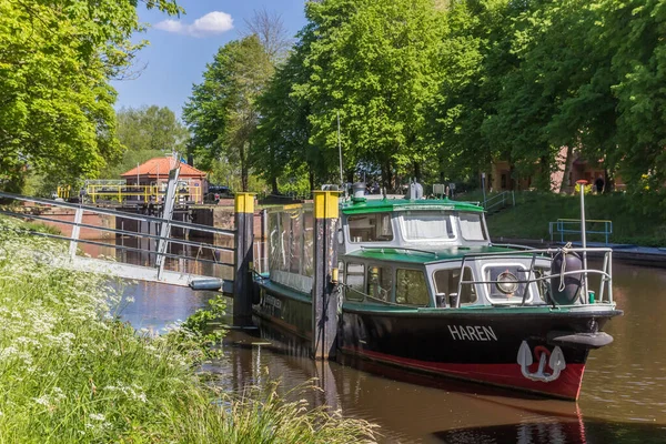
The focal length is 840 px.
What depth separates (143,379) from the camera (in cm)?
849

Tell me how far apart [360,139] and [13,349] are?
47585 millimetres

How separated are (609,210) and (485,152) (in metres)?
9.29

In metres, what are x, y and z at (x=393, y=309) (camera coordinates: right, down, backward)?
(1.11, 1.60, -15.32)

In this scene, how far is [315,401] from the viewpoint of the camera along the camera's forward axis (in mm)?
13852

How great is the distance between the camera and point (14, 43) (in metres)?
22.2

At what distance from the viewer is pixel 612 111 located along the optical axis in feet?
130

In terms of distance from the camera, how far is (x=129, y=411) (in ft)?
25.0

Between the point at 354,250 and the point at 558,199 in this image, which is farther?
the point at 558,199

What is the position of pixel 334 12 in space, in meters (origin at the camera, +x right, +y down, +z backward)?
(0.12, -15.25, -60.97)

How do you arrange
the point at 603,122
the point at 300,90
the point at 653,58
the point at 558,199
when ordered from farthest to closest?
the point at 300,90, the point at 558,199, the point at 603,122, the point at 653,58

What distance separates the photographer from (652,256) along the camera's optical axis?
113ft

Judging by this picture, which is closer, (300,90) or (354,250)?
(354,250)

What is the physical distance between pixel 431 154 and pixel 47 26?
3909cm

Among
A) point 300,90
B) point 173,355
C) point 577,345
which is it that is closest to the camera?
point 173,355

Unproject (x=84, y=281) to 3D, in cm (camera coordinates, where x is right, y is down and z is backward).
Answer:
(-357, 85, -1203)

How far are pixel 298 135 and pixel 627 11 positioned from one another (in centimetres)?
3211

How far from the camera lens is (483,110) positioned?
50.1 m

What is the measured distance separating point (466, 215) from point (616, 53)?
22.6m

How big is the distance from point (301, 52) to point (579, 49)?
2705 centimetres

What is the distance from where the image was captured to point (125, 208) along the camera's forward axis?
204ft

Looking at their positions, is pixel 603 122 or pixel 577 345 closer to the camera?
pixel 577 345

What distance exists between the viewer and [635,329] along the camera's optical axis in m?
20.1
